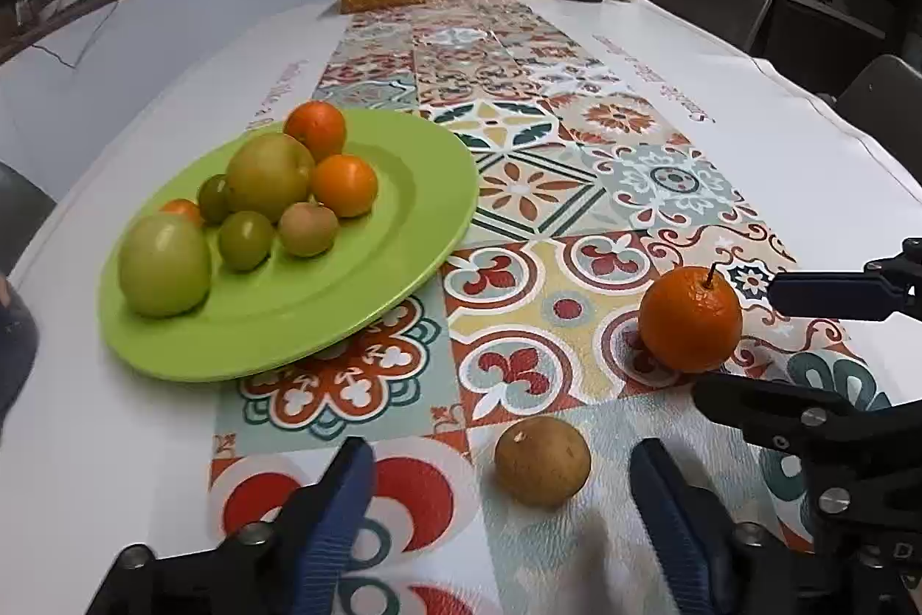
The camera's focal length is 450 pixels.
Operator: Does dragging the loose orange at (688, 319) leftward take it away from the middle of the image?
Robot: No
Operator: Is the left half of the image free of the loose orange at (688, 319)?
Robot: Yes
